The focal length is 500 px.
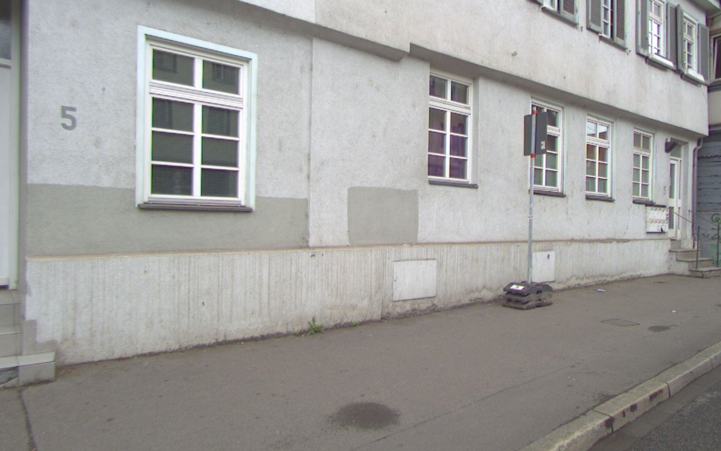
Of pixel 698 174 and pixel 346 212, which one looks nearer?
pixel 346 212

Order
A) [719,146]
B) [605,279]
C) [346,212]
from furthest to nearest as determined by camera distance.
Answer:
1. [719,146]
2. [605,279]
3. [346,212]

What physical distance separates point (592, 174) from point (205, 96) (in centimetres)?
808

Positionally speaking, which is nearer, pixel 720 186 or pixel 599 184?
pixel 599 184

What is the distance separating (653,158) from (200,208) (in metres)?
11.1

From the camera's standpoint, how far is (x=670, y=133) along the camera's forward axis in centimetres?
1214

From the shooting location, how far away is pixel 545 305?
7.55 meters

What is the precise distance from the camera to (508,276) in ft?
27.0

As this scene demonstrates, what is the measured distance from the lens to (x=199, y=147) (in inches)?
213

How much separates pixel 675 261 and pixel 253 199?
1117 centimetres

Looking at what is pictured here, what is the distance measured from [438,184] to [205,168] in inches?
133

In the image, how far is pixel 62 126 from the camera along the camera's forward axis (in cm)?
462

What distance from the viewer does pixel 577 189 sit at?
9.71m

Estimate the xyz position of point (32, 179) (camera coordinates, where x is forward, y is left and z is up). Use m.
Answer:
(4.51, 2.82, 0.38)

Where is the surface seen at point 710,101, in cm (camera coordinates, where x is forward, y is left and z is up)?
(1298, -937, 319)

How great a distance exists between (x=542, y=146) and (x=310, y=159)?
502cm

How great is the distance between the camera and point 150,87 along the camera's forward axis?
510 centimetres

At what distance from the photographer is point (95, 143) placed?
479 cm

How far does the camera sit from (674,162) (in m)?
13.2

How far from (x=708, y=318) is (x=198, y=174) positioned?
692 centimetres

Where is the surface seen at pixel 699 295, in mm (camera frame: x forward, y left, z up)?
(8784, -6139, -1217)

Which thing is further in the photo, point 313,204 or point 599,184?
point 599,184

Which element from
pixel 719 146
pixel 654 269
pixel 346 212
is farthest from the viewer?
pixel 719 146
